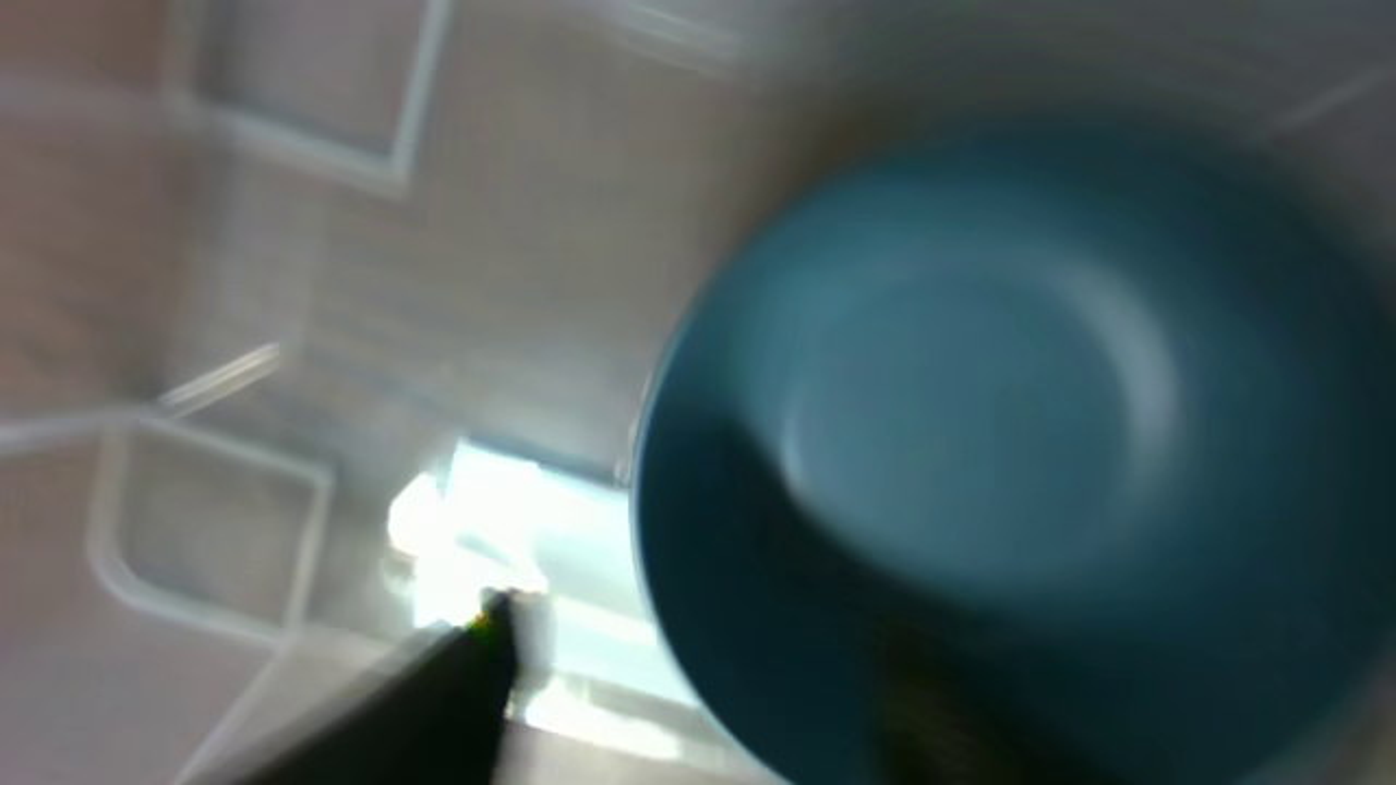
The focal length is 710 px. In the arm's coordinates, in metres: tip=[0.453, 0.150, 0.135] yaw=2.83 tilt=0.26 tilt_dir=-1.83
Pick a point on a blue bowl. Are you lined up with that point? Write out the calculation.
Blue bowl: at (1035, 356)
Where the gripper would land: (697, 461)
Error right in the picture ≈ 0.098 m
Error up in the picture ≈ 0.025 m
Picture right, in the arm's axes = (cos(yaw), sin(yaw)) = (cos(2.83), sin(2.83)) = (-0.952, 0.307)
Picture up, in the arm's axes = (-sin(yaw), cos(yaw)) = (-0.307, -0.952)
Move = error right × picture right + error up × picture up = 0.098 × (-0.952, 0.307) + 0.025 × (-0.307, -0.952) = (-0.101, 0.006) m
Goal = tip + move = (0.453, 0.150) + (-0.101, 0.006) = (0.352, 0.156) m
Length of the move = √((-0.101)² + 0.006²) = 0.101 m
Lined up (within 0.02 m)? 0.101 ≥ 0.02, so no
